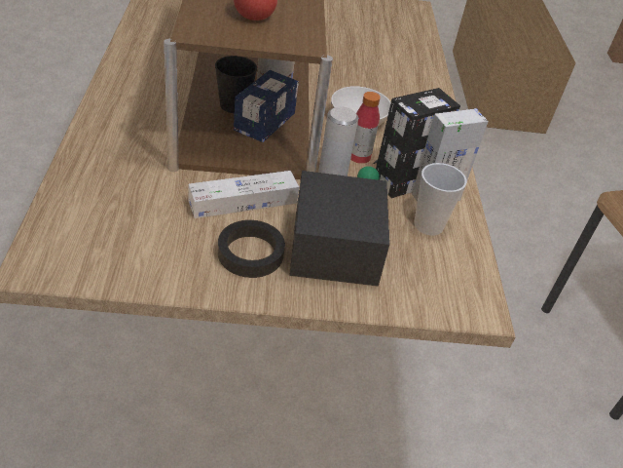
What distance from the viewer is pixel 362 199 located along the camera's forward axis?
3.464 ft

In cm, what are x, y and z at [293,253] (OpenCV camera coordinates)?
(-2.7, 2.8, 101.1)

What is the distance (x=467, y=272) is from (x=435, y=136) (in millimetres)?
230

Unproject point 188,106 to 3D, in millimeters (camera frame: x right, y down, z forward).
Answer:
(-240, -248, 1324)

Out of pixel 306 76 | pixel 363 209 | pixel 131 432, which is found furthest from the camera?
pixel 131 432

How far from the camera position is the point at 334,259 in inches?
40.02

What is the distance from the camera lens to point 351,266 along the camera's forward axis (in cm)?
102.5

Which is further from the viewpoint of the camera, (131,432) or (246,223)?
(131,432)

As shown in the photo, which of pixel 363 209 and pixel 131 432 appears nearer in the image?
pixel 363 209

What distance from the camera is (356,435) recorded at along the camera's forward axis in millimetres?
1719

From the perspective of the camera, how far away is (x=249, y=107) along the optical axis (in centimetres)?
123.3

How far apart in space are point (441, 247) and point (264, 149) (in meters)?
0.372

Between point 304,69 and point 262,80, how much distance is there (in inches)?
8.65

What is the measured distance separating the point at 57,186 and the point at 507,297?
4.825 feet

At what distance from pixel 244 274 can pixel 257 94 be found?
38.7cm

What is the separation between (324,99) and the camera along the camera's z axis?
109.8 cm

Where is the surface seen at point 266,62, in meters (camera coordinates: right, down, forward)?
(-0.088, -0.332, 1.319)

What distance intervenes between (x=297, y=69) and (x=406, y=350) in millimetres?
880

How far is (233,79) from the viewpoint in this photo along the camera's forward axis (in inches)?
49.68

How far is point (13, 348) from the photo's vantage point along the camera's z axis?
1.786m

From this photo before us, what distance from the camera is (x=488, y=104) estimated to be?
108.64 inches

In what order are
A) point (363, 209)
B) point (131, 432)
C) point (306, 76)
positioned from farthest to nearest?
point (131, 432) > point (306, 76) > point (363, 209)
